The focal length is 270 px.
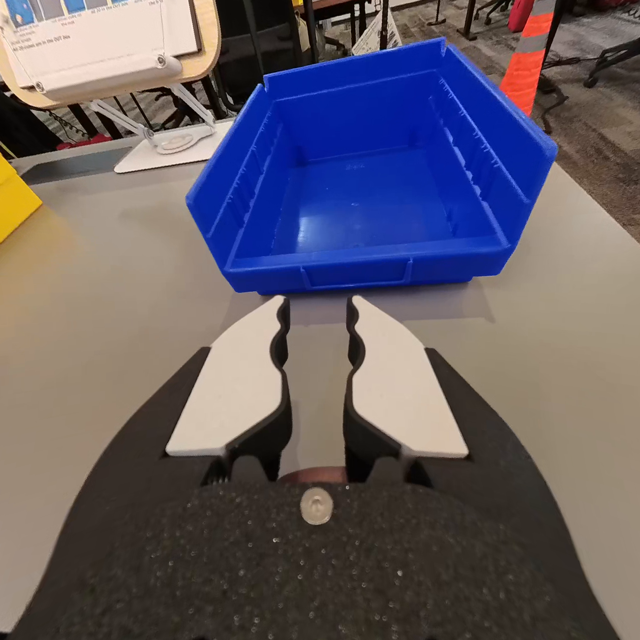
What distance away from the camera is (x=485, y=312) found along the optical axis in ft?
0.673

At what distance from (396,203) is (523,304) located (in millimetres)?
171

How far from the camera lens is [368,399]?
0.075 meters

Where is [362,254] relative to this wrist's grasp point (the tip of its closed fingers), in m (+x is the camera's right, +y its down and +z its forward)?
(0.031, -0.036, 0.047)

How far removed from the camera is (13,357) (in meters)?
0.261

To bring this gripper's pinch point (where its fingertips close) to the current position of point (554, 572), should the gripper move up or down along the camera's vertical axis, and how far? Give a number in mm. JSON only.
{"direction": "down", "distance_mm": 52}

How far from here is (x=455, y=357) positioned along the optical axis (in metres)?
0.188

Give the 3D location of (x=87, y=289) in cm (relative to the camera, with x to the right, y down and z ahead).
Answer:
(-26.5, -3.5, 30.6)

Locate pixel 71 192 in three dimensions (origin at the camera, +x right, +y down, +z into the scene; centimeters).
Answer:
(-45.0, -23.0, 48.7)

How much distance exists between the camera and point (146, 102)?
3559mm

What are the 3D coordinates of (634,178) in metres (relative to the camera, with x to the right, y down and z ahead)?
(1.468, -0.661, 1.252)

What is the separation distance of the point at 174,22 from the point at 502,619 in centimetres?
56.5

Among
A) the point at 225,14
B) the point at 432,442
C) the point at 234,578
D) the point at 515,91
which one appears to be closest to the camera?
the point at 234,578

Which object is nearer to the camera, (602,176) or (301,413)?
(301,413)

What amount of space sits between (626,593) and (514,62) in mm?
1975

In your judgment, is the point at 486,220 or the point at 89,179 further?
the point at 89,179

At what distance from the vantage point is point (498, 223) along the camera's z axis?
0.184m

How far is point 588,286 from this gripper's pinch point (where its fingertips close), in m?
0.213

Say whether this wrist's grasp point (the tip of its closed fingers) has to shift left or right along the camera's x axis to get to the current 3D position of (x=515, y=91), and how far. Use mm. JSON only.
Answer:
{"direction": "right", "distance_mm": 973}

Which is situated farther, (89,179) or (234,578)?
(89,179)

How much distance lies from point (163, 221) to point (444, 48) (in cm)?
39.6

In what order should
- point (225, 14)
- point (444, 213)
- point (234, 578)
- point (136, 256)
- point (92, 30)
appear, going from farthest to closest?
point (225, 14), point (92, 30), point (136, 256), point (444, 213), point (234, 578)

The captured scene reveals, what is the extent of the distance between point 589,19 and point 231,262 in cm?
470.0

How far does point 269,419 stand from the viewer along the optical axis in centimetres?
6.9

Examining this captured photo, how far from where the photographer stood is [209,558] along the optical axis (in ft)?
0.141

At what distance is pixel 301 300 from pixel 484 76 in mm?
231

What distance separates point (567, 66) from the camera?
2128 mm
